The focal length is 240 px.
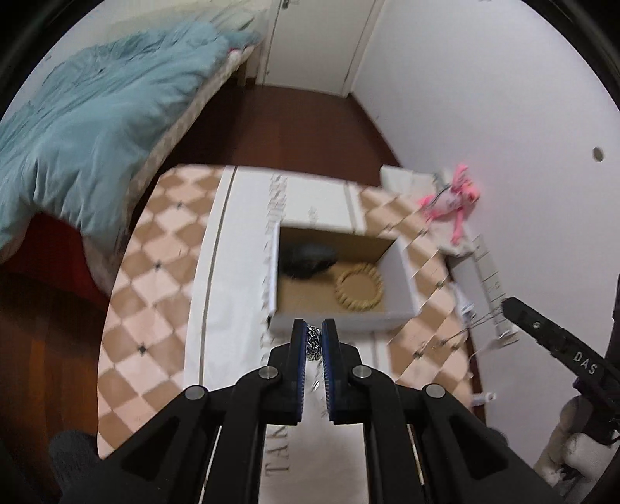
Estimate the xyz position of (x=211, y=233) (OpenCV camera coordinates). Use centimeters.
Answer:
(-15.3, -4.6, 33.8)

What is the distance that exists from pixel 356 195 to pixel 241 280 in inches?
11.29

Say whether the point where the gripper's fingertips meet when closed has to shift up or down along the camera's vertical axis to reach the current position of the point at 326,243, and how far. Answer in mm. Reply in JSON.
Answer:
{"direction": "up", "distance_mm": 63}

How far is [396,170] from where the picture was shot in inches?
38.97

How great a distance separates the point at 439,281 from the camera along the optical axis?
0.399m

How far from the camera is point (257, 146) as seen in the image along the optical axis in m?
1.198

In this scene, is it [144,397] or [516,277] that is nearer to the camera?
[144,397]

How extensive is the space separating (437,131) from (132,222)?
129.6 centimetres

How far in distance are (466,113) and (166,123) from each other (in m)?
1.129

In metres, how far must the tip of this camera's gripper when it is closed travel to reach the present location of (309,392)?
0.176

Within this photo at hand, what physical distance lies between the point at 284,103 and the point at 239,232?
70.22 inches

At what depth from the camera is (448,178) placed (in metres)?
0.890

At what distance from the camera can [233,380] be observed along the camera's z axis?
24.4 cm

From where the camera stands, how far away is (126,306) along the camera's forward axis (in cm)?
24.7

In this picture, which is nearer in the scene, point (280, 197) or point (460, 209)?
point (280, 197)

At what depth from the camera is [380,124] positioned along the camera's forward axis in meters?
1.513

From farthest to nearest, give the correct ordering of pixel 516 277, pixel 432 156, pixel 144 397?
pixel 432 156 → pixel 516 277 → pixel 144 397

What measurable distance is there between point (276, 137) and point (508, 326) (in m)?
1.505

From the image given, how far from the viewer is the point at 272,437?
219mm

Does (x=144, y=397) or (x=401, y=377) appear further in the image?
(x=401, y=377)

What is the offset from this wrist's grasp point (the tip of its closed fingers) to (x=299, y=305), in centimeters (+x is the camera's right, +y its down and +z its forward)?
(-1.6, 2.1, 18.3)

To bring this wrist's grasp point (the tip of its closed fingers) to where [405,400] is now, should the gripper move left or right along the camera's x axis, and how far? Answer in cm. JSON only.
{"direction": "right", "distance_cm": 3.0}

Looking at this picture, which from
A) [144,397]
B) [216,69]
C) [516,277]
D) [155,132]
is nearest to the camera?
[144,397]

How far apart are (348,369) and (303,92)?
2456mm

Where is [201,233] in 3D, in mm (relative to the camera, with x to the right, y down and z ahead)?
(-169, -46, 334)

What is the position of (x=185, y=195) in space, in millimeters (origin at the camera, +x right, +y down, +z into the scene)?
(-222, -119, 362)

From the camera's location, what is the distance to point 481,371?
699mm
